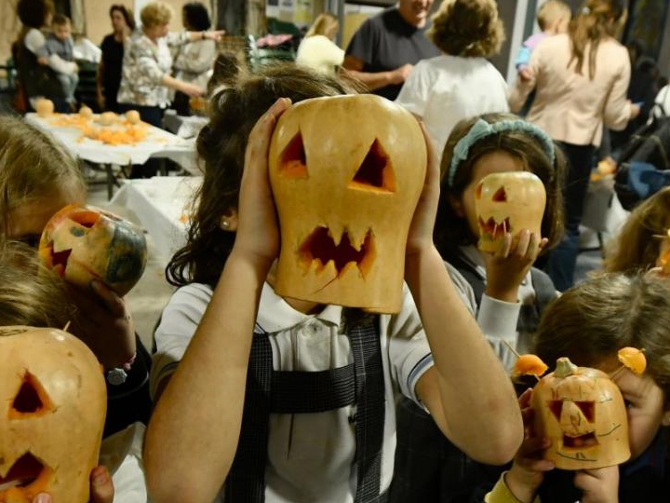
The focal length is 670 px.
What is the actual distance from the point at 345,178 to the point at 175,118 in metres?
6.09

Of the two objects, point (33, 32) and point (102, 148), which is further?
point (33, 32)

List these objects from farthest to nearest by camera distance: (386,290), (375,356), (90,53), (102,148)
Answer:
(90,53) > (102,148) > (375,356) > (386,290)

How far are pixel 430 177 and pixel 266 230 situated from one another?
0.21 m

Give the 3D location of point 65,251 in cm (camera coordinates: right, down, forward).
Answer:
(-43, 0, 107)

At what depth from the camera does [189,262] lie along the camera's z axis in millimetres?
1163

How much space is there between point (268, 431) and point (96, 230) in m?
0.42

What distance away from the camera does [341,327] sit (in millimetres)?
1116

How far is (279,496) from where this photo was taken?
1.07m

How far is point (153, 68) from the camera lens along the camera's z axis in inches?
238

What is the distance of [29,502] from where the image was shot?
0.67 meters

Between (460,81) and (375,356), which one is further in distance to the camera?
(460,81)

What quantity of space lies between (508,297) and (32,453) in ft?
3.50

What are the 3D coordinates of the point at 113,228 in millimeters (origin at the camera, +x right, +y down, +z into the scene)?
(-356, -36, 1076)

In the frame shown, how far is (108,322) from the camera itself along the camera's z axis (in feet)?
3.68

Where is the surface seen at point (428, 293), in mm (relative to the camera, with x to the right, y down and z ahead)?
(115, 53, 833)

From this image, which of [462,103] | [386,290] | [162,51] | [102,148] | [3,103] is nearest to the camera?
[386,290]

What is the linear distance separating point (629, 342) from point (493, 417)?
1.64 ft

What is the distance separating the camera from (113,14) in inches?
274

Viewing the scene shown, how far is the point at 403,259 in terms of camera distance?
81cm

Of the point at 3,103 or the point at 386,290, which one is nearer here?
the point at 386,290

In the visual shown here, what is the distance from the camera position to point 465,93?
3432 mm

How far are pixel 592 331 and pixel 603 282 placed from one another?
15 cm
